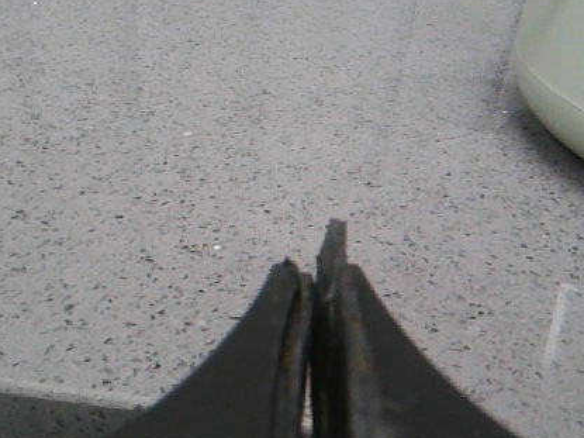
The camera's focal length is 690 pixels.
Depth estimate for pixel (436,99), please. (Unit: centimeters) 38.2 centimeters
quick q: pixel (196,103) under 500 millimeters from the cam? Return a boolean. True
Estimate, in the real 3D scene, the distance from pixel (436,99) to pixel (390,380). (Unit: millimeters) 321 millimeters
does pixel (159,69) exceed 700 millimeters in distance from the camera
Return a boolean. False
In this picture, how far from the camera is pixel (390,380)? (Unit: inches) 3.2 inches
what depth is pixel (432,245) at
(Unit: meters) 0.260 meters
